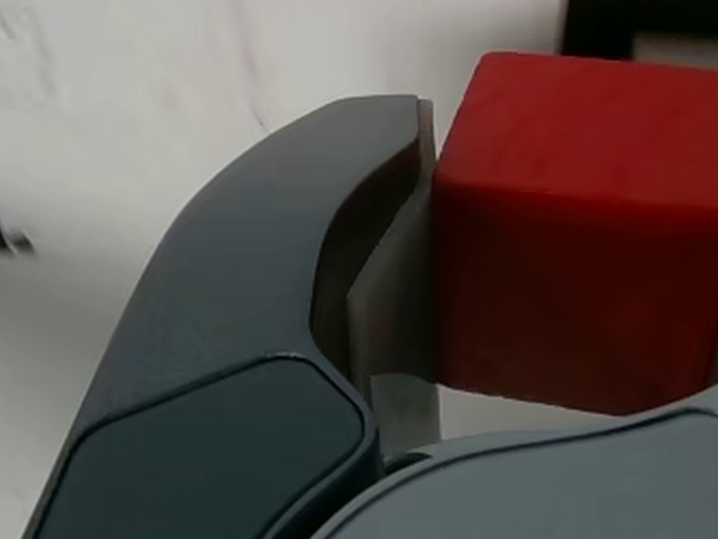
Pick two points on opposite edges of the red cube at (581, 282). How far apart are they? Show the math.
True size ~ 5.2 cm
Opposite edges: (570, 407), (602, 61)
Apparent size = sqrt((602 - 570)**2 + (407 - 61)**2) = 347 px
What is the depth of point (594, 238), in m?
0.11
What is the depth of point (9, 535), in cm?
38.1
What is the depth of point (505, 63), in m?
0.13
